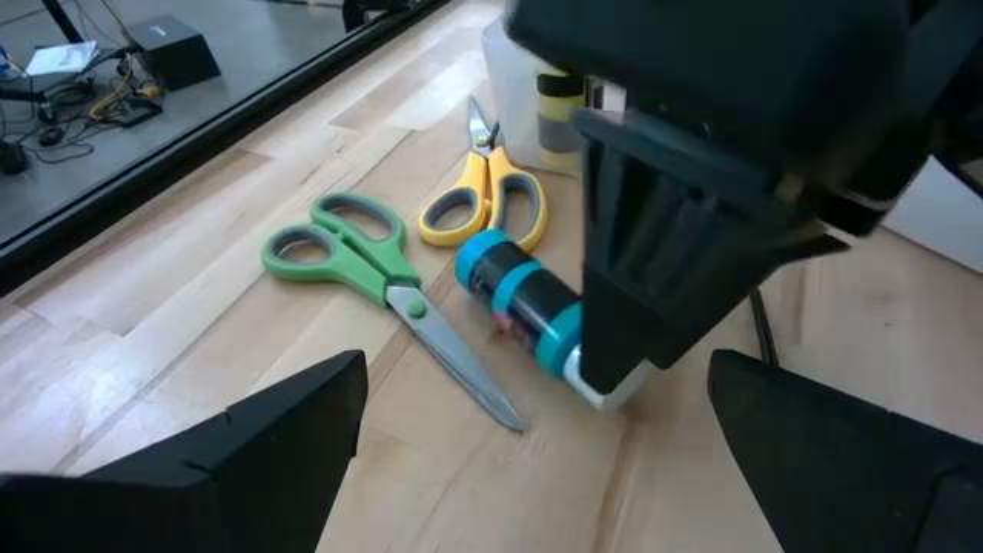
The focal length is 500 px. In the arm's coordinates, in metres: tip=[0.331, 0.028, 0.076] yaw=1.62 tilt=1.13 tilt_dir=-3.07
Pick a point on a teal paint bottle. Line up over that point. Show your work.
Teal paint bottle: at (521, 297)
Spot straight below the gripper: (543, 528)
Offset right in the picture ≈ -0.004 m
Offset up in the picture ≈ 0.081 m
Picture right, in the arm's axes = (cos(yaw), sin(yaw)) = (cos(1.62), sin(1.62)) = (-0.049, 0.999)
Picture up, in the arm's axes = (-sin(yaw), cos(yaw)) = (-0.999, -0.049)
Move = offset right × picture right + offset up × picture up = -0.004 × (-0.049, 0.999) + 0.081 × (-0.999, -0.049) = (-0.081, -0.008) m
Target = tip + move = (0.331, 0.028) + (-0.081, -0.008) = (0.250, 0.020) m
Length of the move = √((-0.081)² + (-0.008)²) = 0.081 m
Lined up already (within 0.02 m)? 0.081 ≥ 0.02, so no
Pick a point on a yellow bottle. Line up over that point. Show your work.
Yellow bottle: at (556, 108)
Spot straight below the gripper: (543, 528)
Offset right in the picture ≈ 0.023 m
Offset up in the picture ≈ 0.219 m
Picture right, in the arm's axes = (cos(yaw), sin(yaw)) = (cos(1.62), sin(1.62)) = (-0.049, 0.999)
Picture up, in the arm's axes = (-sin(yaw), cos(yaw)) = (-0.999, -0.049)
Move = offset right × picture right + offset up × picture up = 0.023 × (-0.049, 0.999) + 0.219 × (-0.999, -0.049) = (-0.220, 0.012) m
Target = tip + move = (0.331, 0.028) + (-0.220, 0.012) = (0.111, 0.040) m
Length of the move = √((-0.220)² + 0.012²) = 0.220 m
Lined up already (within 0.02 m)? 0.220 ≥ 0.02, so no
